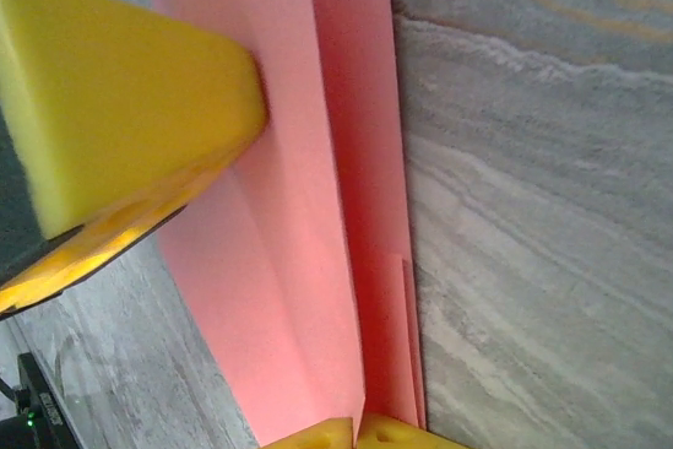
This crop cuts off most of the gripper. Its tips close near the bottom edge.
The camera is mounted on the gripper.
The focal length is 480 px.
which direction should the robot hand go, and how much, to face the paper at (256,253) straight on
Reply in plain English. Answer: The in-plane displacement between the gripper axis and the paper at (256,253) amounts to 1 in left and 1 in up.
